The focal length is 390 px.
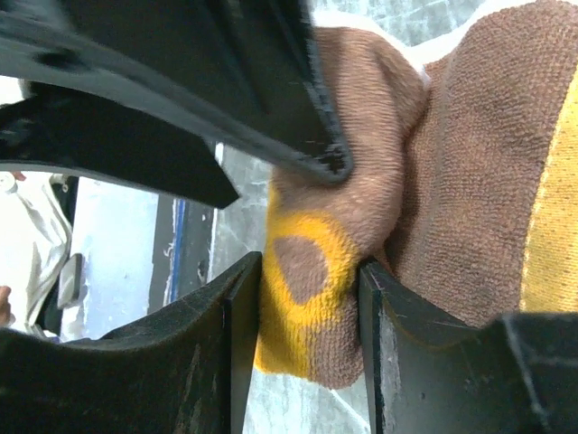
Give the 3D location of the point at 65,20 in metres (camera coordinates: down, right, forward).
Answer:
(-0.035, -0.039, 0.072)

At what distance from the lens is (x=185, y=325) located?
0.08 meters

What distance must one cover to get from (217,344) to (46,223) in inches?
36.44

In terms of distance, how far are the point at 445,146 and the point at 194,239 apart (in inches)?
9.81

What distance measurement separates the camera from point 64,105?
16.2 cm

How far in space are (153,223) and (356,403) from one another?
0.29m

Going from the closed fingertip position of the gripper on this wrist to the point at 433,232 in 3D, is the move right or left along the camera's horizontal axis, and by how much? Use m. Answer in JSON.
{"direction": "right", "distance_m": 0.037}

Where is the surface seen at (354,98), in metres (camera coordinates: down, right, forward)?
(-0.037, 0.021, 0.121)

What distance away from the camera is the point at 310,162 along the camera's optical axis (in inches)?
4.41

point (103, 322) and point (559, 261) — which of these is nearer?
point (559, 261)

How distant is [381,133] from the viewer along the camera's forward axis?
122 millimetres

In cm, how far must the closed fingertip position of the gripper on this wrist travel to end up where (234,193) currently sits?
6.8

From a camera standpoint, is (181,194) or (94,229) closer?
(181,194)

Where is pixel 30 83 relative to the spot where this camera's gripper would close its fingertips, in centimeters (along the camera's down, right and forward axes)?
(-6.9, -10.6, 0.8)

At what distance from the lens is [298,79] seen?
0.367ft

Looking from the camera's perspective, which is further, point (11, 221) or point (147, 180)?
point (11, 221)

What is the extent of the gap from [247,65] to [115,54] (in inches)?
1.32

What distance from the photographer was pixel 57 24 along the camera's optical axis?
70 mm

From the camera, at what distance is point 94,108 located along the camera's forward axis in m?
0.17

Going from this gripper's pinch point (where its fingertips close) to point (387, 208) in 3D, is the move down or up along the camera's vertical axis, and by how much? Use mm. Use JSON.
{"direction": "up", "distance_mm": 21}

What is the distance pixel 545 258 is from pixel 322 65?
3.26 inches

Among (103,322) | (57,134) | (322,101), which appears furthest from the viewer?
(103,322)

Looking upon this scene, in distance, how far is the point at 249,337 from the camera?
115mm

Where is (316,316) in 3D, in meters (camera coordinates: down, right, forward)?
(0.030, 0.009, 0.119)

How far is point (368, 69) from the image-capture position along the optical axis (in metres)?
0.12

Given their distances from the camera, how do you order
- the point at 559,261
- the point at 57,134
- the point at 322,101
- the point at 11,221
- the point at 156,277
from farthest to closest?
the point at 11,221 > the point at 156,277 > the point at 57,134 > the point at 322,101 > the point at 559,261
